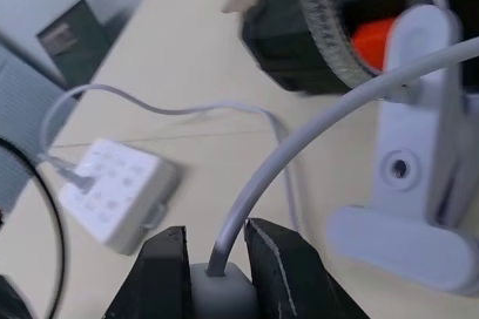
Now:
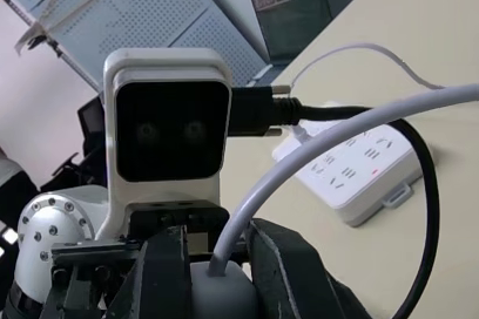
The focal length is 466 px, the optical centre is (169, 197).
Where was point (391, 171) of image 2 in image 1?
[143, 194]
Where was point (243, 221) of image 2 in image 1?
on the gripper
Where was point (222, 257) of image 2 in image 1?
on the gripper
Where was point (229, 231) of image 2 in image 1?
moved
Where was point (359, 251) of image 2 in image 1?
hidden
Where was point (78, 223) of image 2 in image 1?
out of view
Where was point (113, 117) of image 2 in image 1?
out of view
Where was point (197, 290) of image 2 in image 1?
on the gripper
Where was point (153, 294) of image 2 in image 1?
on the gripper
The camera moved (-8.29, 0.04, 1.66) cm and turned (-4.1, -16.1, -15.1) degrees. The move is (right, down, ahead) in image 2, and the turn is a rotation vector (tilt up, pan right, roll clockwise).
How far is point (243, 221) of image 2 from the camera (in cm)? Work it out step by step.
Same point in image 1: it moves with the camera, so can't triangulate
Estimated depth ≈ 9.4 cm
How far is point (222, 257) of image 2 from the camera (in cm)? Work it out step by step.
Same point in image 1: it moves with the camera, so can't triangulate
Estimated depth ≈ 9.3 cm
